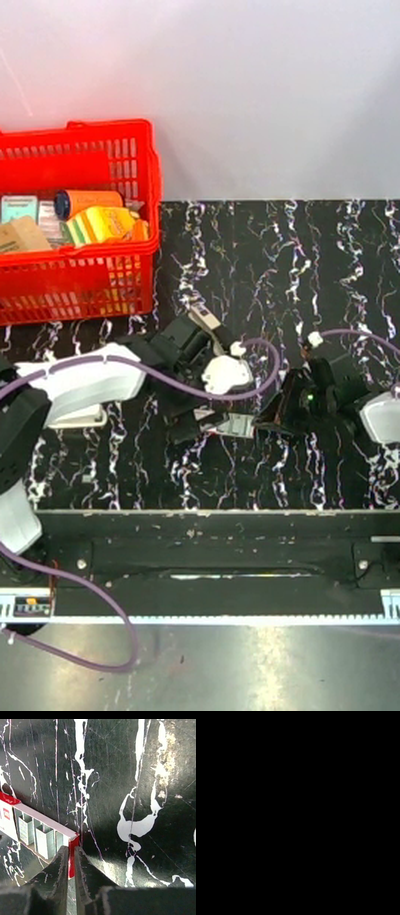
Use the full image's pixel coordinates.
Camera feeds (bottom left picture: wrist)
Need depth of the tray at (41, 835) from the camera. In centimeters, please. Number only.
15.9
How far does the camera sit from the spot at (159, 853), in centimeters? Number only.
11.1
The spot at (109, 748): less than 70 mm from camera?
no
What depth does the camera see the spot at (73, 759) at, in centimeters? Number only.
12.4
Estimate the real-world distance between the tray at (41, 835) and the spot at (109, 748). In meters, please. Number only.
0.087
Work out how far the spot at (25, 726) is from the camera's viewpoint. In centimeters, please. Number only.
13.9
